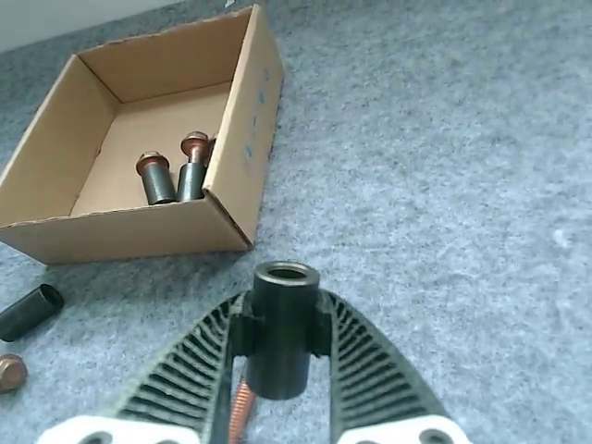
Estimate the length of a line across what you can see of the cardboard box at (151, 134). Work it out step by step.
Actual size ≈ 16.1 cm
Edge pixels: (18, 144), (274, 126)
Apparent size = sqrt((274 - 18)^2 + (144 - 126)^2) = 257 px
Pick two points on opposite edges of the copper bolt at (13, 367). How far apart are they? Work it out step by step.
Actual size ≈ 1.8 cm
Edge pixels: (13, 355), (13, 389)
Apparent size = 389 - 355 = 34 px
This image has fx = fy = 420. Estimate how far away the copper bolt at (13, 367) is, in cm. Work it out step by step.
Distance = focal length * actual size / apparent size = 420 * 1.8 / 34 = 22.2 cm
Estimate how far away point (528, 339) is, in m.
0.166
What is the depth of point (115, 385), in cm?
21.1
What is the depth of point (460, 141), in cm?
22.7
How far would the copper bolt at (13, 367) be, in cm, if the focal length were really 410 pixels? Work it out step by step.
Distance = focal length * actual size / apparent size = 410 * 1.8 / 34 = 21.7 cm
